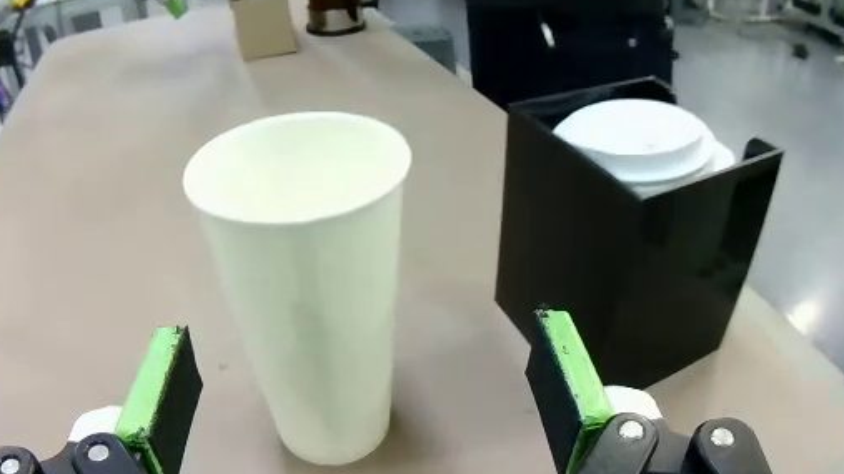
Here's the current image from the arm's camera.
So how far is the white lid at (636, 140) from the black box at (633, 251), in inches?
Estimated: 2.3in.
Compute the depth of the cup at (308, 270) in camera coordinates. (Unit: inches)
Estimated at 8.2in.
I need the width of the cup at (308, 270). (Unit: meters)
Looks like 0.073m.
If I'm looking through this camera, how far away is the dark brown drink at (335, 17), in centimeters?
Looks like 93.4cm.
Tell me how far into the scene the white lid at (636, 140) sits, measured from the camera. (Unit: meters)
0.271m.
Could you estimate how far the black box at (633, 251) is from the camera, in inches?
It's about 9.7in away.
